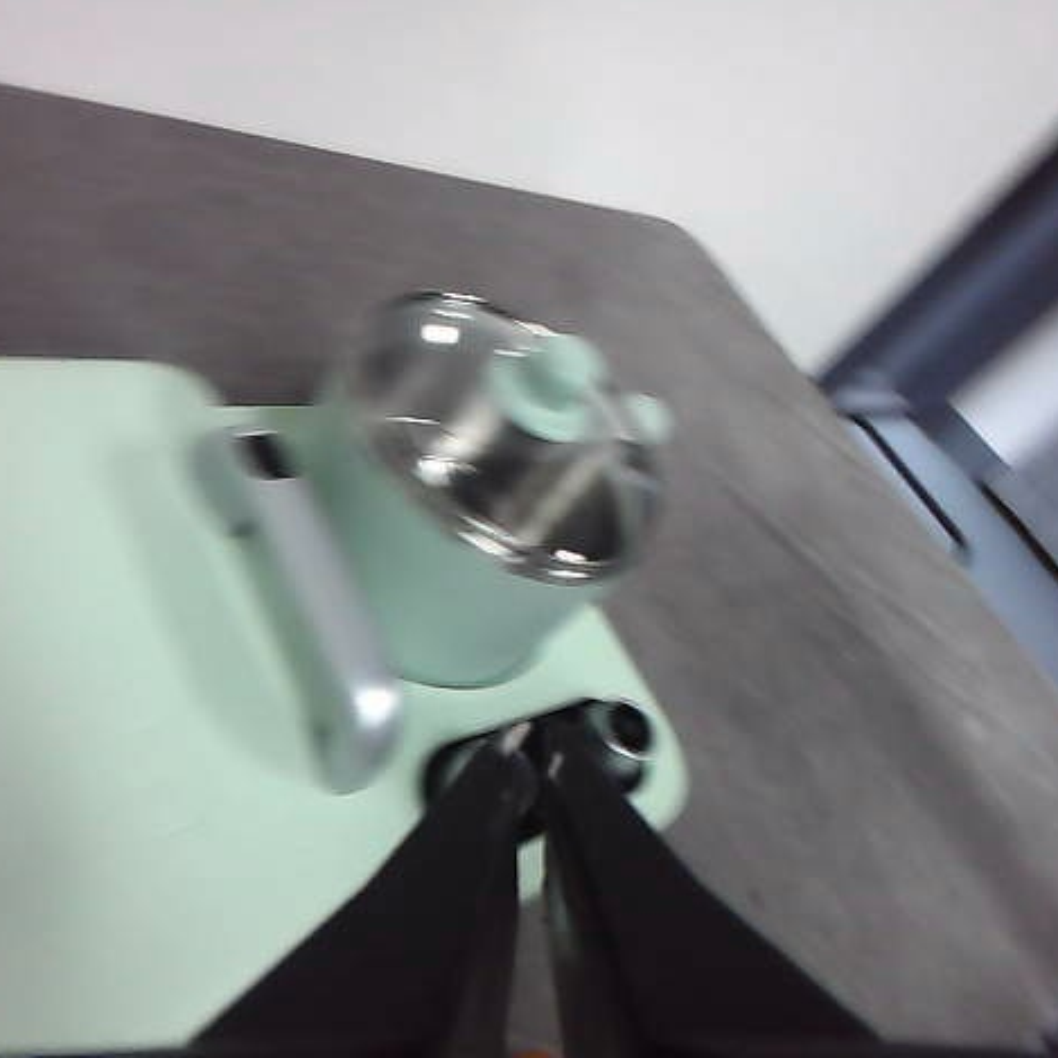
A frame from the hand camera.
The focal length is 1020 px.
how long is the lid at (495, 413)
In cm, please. Approximately 14.7 cm.
